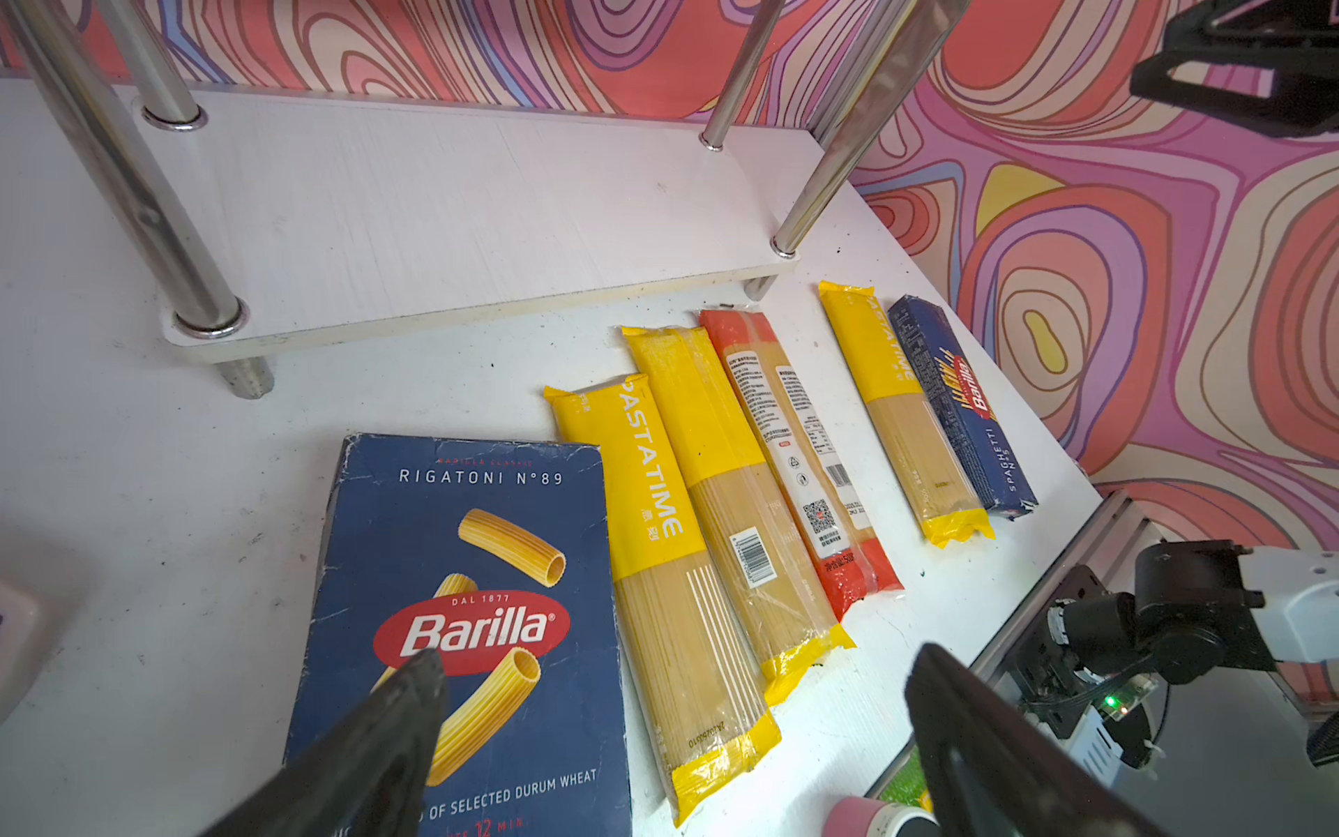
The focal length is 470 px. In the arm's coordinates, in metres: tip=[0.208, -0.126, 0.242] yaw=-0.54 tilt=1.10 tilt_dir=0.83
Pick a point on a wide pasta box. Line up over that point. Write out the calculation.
Wide pasta box: pixel (467, 533)
Going straight down, the gripper lands at: (541, 722)
Error right in the picture: about -0.051 m
Error up in the picture: about 0.080 m
Picture right, in the arm's axes = (cos(yaw), sin(yaw)) = (cos(-0.54), sin(-0.54)) = (0.858, -0.514)
Picture up, in the arm's axes = (-sin(yaw), cos(yaw)) = (0.514, 0.858)
Move = error right * picture right + error up * picture up = -0.051 * (0.858, -0.514) + 0.080 * (0.514, 0.858) = (-0.003, 0.095) m
Target = tip + move = (0.208, -0.126) + (-0.003, 0.095) = (0.205, -0.031) m
Distance to move = sqrt((-0.003)^2 + 0.095^2) = 0.095 m
Lined up before the move (within 0.02 m)? 0.095 >= 0.02, so no
